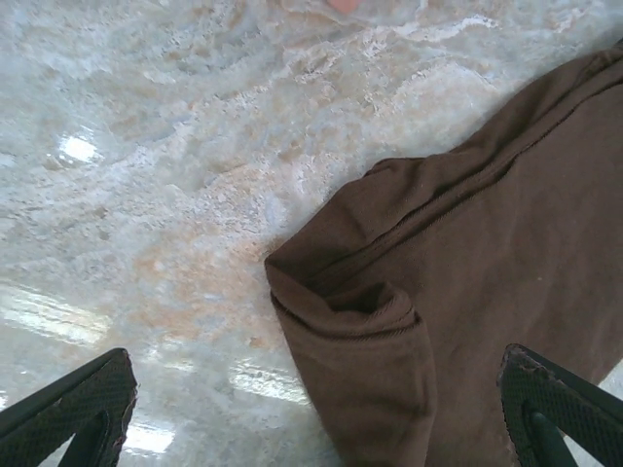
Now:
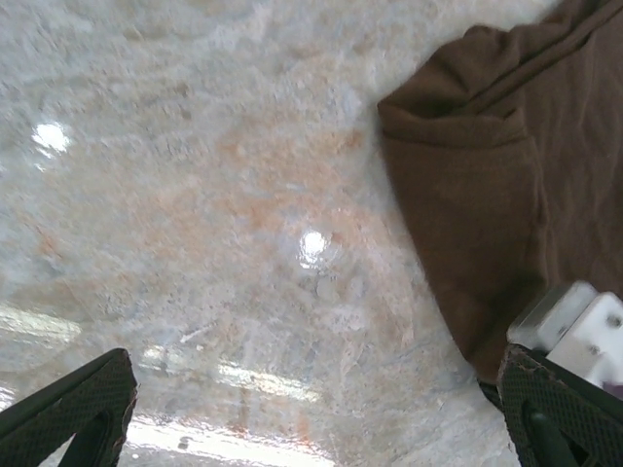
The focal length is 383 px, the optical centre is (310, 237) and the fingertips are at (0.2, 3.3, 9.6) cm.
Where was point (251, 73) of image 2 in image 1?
[170, 191]
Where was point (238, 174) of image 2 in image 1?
[155, 288]
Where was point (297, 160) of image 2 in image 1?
[216, 270]
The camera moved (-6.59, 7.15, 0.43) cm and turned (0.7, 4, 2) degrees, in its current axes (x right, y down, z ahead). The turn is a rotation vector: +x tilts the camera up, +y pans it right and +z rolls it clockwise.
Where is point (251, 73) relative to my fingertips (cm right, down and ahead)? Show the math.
In image 1: (170, 191)
Lens distortion: small
With the camera's turn undone = (170, 191) rotated by (-0.7, -4, -2) degrees = (138, 200)
Parallax in y = 200 − 73 = 127 px
Pixels from centre = 200 − 237 = -37 px
Depth = (focal length × move down − pixels from centre × move ahead) / parallax = (383 × 7.15 − (-37) × 0.43) / 127 = (2738.45 − (-15.91)) / 127 = 2754.36 / 127 = 21.7 cm
Right of the camera = (x − centre x) × depth / focal length = (251 − 310) × 21.7 / 383 = -3.3 cm
Down from the camera = (y − centre y) × depth / focal length = (73 − 237) × 21.7 / 383 = -9.3 cm
Offset = (right, down, depth) − fingertips = (-3.3, -9.3, 21.7) − (0.2, 3.3, 9.6) = (-3.5, -12.6, 12.1) cm
Between the fingers? no
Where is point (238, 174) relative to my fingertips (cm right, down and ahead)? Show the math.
In image 1: (155, 288)
Lens distortion: small
With the camera's turn undone = (155, 288) rotated by (-0.7, -4, -2) degrees = (125, 300)
Parallax in y = 300 − 174 = 126 px
Pixels from centre = 300 − 237 = 63 px
Depth = (focal length × move down − pixels from centre × move ahead) / parallax = (383 × 7.15 − 63 × 0.43) / 126 = (2738.45 − 27.09) / 126 = 2711.36 / 126 = 21.5 cm
Right of the camera = (x − centre x) × depth / focal length = (238 − 310) × 21.5 / 383 = -4.0 cm
Down from the camera = (y − centre y) × depth / focal length = (174 − 237) × 21.5 / 383 = -3.5 cm
Offset = (right, down, depth) − fingertips = (-4.0, -3.5, 21.5) − (0.2, 3.3, 9.6) = (-4.2, -6.8, 11.9) cm
Between the fingers? no
